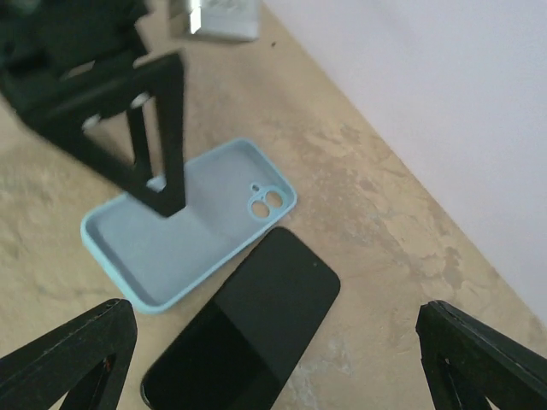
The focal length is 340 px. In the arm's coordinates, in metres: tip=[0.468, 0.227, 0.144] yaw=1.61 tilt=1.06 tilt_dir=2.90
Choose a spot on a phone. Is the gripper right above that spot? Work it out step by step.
Phone: at (232, 360)
Where the gripper would land: (182, 359)
Error right in the picture ≈ 0.030 m
Error up in the picture ≈ 0.001 m
Picture right, in the arm's axes = (cos(yaw), sin(yaw)) = (cos(1.61), sin(1.61)) = (-0.039, 0.999)
Picture up, in the arm's axes = (-sin(yaw), cos(yaw)) = (-0.999, -0.039)
Move = error right × picture right + error up × picture up = 0.030 × (-0.039, 0.999) + 0.001 × (-0.999, -0.039) = (-0.002, 0.030) m
New position = tip + move = (0.468, 0.227) + (-0.002, 0.030) = (0.466, 0.257) m
Distance to move = √((-0.002)² + 0.030²) = 0.030 m
Lined up (within 0.02 m)? 0.030 ≥ 0.02, so no
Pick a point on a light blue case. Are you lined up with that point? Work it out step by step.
Light blue case: at (156, 258)
Where the gripper would land: (182, 359)
Error right in the picture ≈ -0.025 m
Error up in the picture ≈ 0.058 m
Picture right, in the arm's axes = (cos(yaw), sin(yaw)) = (cos(1.61), sin(1.61)) = (-0.039, 0.999)
Picture up, in the arm's axes = (-sin(yaw), cos(yaw)) = (-0.999, -0.039)
Move = error right × picture right + error up × picture up = -0.025 × (-0.039, 0.999) + 0.058 × (-0.999, -0.039) = (-0.057, -0.027) m
New position = tip + move = (0.468, 0.227) + (-0.057, -0.027) = (0.411, 0.200) m
Distance to move = √((-0.057)² + (-0.027)²) = 0.063 m
Lined up (within 0.02 m)? 0.063 ≥ 0.02, so no
